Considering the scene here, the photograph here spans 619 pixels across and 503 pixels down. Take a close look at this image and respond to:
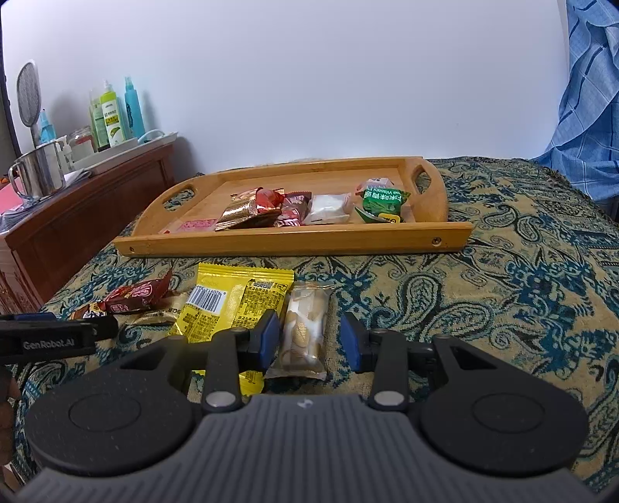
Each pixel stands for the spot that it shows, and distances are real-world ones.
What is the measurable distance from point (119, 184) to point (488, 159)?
74.2cm

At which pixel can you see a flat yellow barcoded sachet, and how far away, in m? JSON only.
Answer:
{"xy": [232, 302], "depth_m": 0.182}

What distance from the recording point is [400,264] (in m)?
0.22

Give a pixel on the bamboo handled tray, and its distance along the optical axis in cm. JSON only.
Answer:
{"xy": [294, 242], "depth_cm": 24.3}

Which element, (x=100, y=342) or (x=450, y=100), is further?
(x=450, y=100)

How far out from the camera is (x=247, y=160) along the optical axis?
0.69 m

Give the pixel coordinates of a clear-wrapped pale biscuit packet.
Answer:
(306, 329)

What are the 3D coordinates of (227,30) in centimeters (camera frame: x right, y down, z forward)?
(-18.6, -50.7, 52.1)

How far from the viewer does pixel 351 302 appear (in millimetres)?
194

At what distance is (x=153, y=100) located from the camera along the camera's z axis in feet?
2.10

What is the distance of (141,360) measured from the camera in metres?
0.07

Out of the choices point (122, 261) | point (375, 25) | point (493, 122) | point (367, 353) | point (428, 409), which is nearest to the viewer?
point (428, 409)

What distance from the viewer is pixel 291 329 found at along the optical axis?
6.51 inches

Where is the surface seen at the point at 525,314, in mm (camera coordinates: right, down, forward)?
(148, 46, 150)

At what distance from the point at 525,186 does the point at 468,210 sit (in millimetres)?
178

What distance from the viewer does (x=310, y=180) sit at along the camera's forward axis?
420mm

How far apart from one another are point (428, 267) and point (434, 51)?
1.767ft

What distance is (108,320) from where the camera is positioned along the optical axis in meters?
0.18

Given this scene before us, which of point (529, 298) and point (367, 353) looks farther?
point (529, 298)

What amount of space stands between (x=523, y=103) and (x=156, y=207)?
77.5 cm

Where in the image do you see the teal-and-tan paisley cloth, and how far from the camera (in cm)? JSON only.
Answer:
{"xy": [502, 279], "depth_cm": 18.3}
